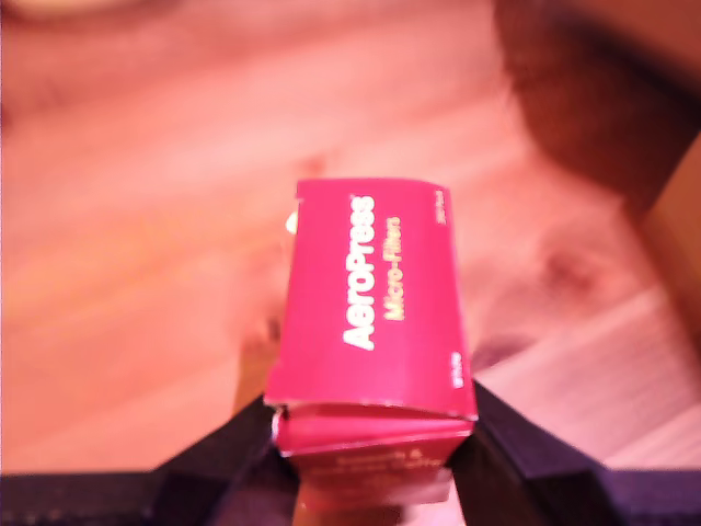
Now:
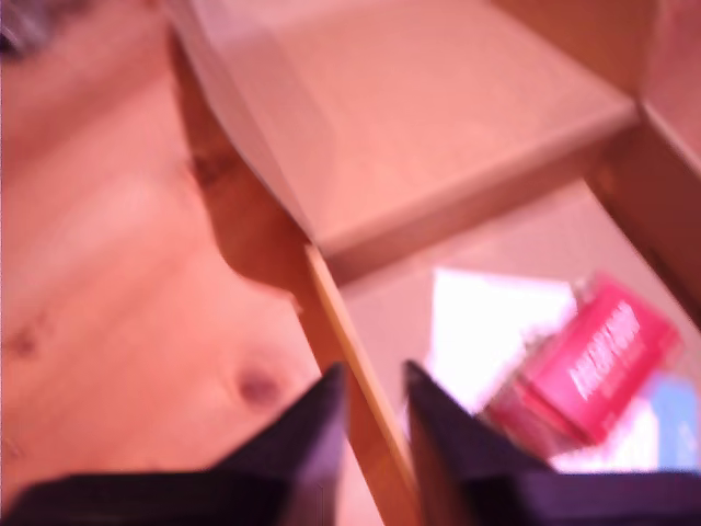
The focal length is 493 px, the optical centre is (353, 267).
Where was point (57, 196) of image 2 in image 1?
[369, 65]
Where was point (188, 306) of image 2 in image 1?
[496, 181]
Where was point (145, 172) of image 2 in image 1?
[459, 66]
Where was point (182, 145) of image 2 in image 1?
[499, 53]
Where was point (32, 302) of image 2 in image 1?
[330, 138]
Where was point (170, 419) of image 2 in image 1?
[466, 276]
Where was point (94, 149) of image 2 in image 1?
[411, 40]
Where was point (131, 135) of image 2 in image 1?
[449, 37]
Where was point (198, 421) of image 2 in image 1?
[501, 288]
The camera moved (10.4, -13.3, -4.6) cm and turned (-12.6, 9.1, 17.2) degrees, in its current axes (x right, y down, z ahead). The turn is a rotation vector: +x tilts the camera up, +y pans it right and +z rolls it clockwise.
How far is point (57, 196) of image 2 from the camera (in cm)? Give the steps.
Match in image 1: (369, 65)
Lens distortion: small
With the camera's turn undone = (369, 65) rotated by (12.6, -9.1, -17.2) degrees = (201, -63)
Parallax in y = -63 - 196 = -259 px
Pixels from centre = -63 - 267 = -330 px
Depth = (focal length * move down - pixels from centre * move ahead) / parallax = (493 * (-13.3) - (-330) * (-4.6)) / (-259) = (-6556.9 - 1518) / (-259) = -8074.9 / (-259) = 31.2 cm
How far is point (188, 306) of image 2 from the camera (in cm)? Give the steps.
Match in image 1: (496, 181)
Lens distortion: small
With the camera's turn undone = (496, 181) rotated by (12.6, -9.1, -17.2) degrees = (373, 39)
Parallax in y = 39 - 306 = -267 px
Pixels from centre = 39 - 267 = -228 px
Depth = (focal length * move down - pixels from centre * move ahead) / parallax = (493 * (-13.3) - (-228) * (-4.6)) / (-267) = (-6556.9 - 1048.8) / (-267) = -7605.7 / (-267) = 28.5 cm
